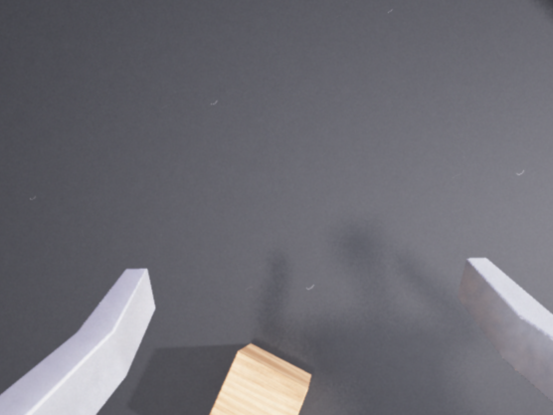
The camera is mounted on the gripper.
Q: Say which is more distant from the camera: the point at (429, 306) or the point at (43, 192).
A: point at (43, 192)
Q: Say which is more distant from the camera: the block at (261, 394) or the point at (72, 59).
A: point at (72, 59)
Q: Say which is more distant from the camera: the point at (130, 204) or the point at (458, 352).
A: point at (130, 204)
